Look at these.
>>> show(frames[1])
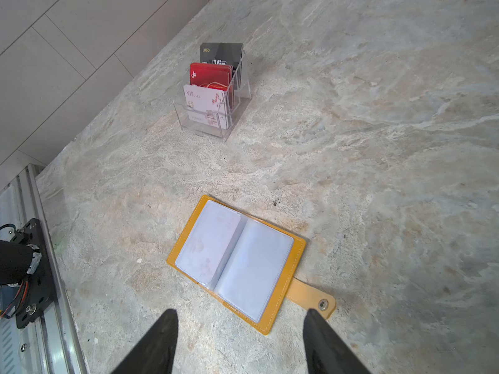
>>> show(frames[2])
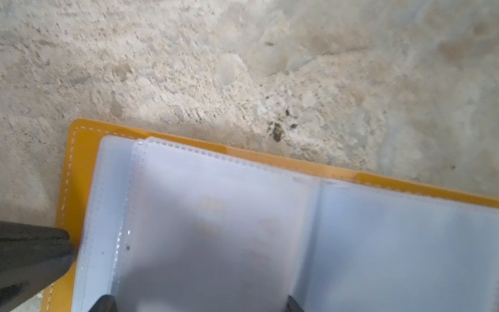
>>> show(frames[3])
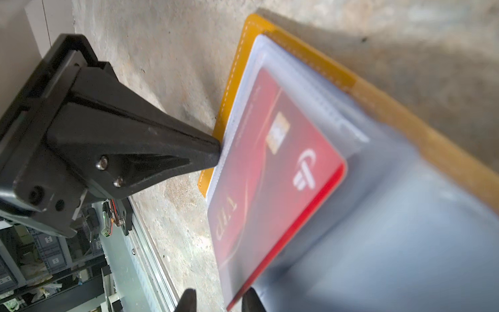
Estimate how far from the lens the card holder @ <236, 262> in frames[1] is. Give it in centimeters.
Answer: The depth of the card holder @ <236, 262> in frames[1] is 25.0 centimetres.
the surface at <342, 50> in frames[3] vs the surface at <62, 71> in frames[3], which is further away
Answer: When the surface at <342, 50> in frames[3] and the surface at <62, 71> in frames[3] are compared by camera distance, the farther is the surface at <62, 71> in frames[3].
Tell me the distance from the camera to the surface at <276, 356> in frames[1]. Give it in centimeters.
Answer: Judging by eye, the surface at <276, 356> in frames[1] is 20.5 centimetres from the camera.
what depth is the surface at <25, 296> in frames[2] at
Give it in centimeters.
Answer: From the lens, the surface at <25, 296> in frames[2] is about 7.8 centimetres away.
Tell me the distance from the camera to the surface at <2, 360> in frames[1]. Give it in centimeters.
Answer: The distance from the camera to the surface at <2, 360> in frames[1] is 28.7 centimetres.
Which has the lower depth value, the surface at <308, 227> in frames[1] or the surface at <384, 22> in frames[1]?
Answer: Of the two, the surface at <308, 227> in frames[1] and the surface at <384, 22> in frames[1], the one nearest the camera is the surface at <308, 227> in frames[1].
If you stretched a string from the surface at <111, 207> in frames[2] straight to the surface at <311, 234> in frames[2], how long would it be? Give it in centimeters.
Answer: The estimated distance from the surface at <311, 234> in frames[2] to the surface at <111, 207> in frames[2] is 6.9 centimetres.
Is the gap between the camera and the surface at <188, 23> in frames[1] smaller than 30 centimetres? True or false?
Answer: False
